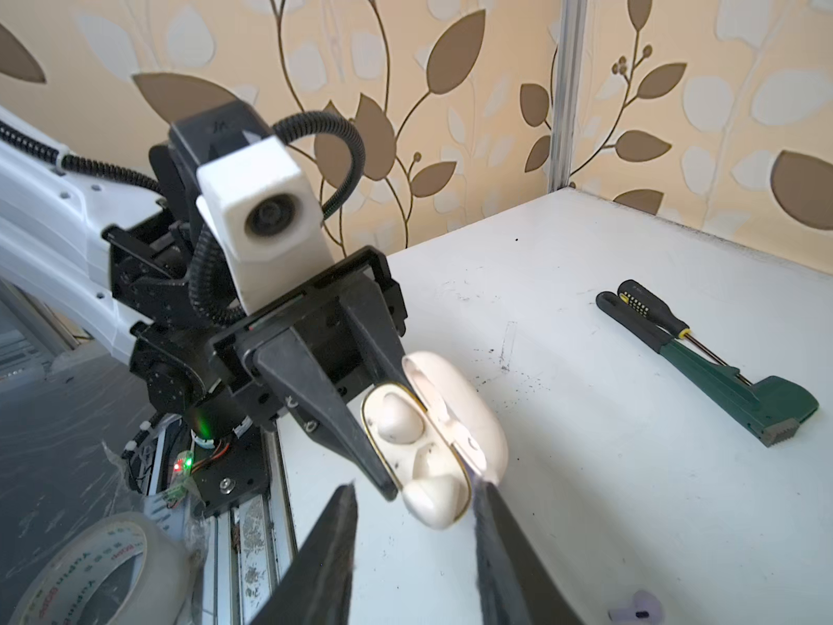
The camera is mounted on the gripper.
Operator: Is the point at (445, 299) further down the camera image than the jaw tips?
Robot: no
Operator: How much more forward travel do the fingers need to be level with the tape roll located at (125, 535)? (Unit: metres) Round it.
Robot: 0.12 m
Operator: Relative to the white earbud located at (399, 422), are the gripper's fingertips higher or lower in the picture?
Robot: lower
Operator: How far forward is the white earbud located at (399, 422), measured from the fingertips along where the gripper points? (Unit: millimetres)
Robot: 39 mm
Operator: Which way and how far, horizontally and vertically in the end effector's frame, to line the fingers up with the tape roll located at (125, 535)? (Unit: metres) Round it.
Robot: left by 0.24 m, then down by 0.20 m
